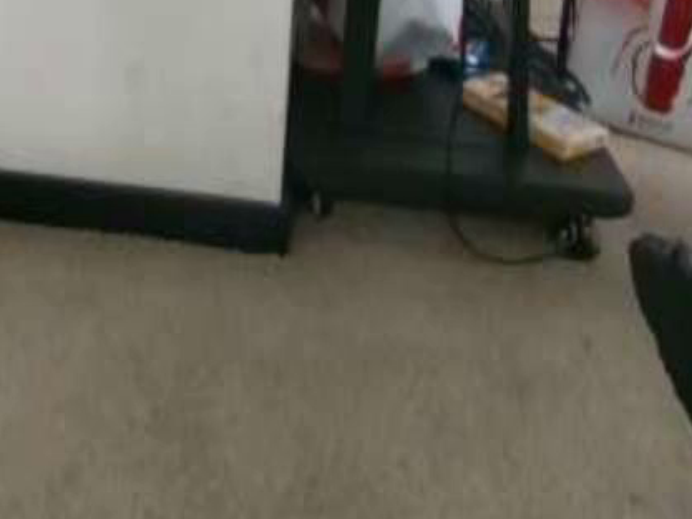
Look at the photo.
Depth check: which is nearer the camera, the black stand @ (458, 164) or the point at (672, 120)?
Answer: the black stand @ (458, 164)
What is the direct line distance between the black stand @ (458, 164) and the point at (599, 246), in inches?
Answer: roughly 7.9 inches
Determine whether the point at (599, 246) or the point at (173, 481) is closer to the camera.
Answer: the point at (173, 481)
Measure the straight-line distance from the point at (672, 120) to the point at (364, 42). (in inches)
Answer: roughly 23.3 inches
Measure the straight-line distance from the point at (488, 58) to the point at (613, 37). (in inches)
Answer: roughly 8.3 inches
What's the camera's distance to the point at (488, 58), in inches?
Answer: roughly 48.8 inches
